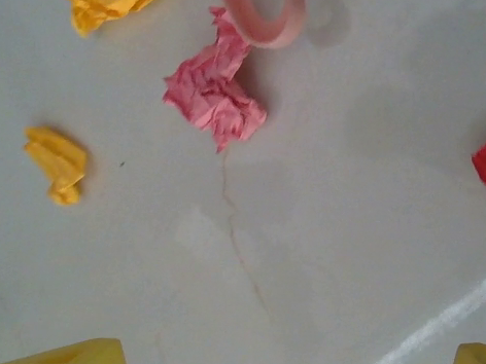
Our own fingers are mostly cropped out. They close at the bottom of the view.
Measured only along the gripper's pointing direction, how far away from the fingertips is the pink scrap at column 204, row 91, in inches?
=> 4.6in along the approach axis.
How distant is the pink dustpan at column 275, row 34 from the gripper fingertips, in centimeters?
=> 11.0cm, roughly.
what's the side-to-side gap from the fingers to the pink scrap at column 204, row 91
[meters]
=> Estimate: 0.038m to the left.
